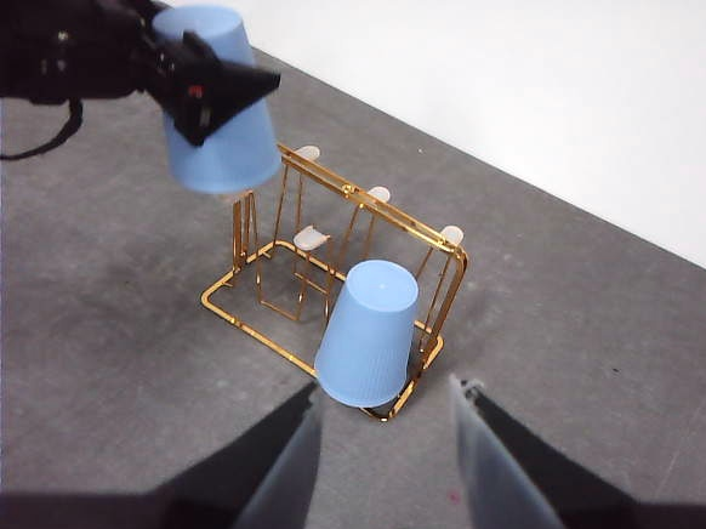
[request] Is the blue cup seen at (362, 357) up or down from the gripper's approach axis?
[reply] down
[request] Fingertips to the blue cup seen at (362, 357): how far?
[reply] roughly 30.1cm
